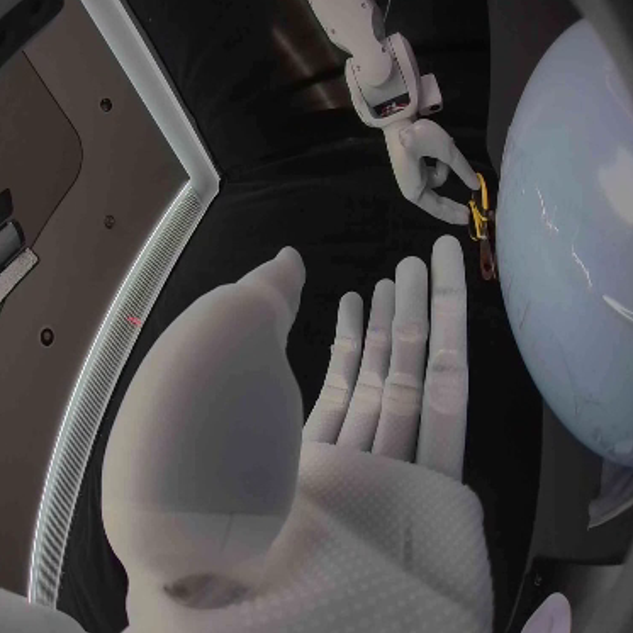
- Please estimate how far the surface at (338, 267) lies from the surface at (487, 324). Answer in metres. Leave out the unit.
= 0.555
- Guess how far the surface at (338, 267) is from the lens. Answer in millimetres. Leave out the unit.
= 887
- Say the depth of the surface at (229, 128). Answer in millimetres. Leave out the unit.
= 1224
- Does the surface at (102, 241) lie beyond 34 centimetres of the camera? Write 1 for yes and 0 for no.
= 1
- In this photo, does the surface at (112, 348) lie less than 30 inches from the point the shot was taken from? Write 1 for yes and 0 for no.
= 0
